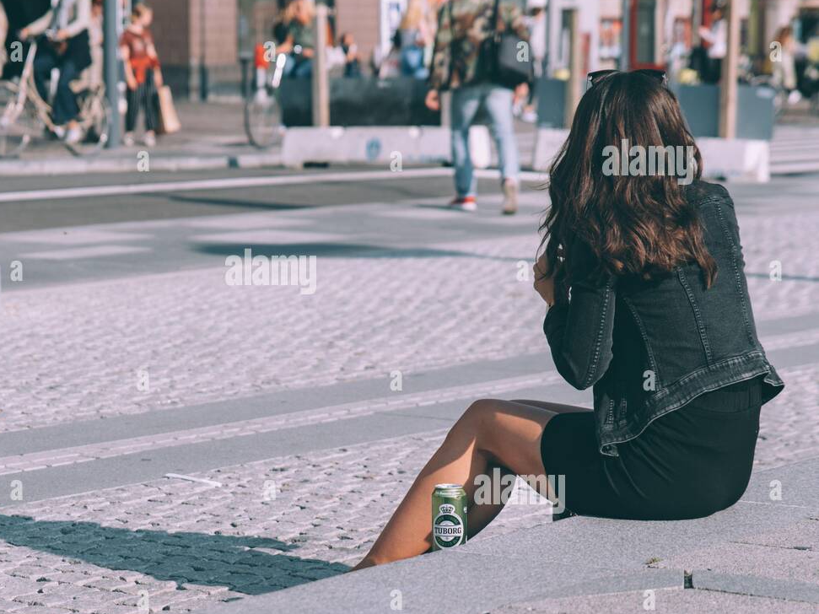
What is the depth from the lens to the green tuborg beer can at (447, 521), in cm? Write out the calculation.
Edge pixels: (448, 484), (448, 548)
Real span across the view ~ 15.4 cm
Span in the image = 548 - 484 = 64 px
Focal length ~ 1960 px
Depth = focal length * real span / span in the image = 1960 * 15.4 / 64 = 471.6 cm
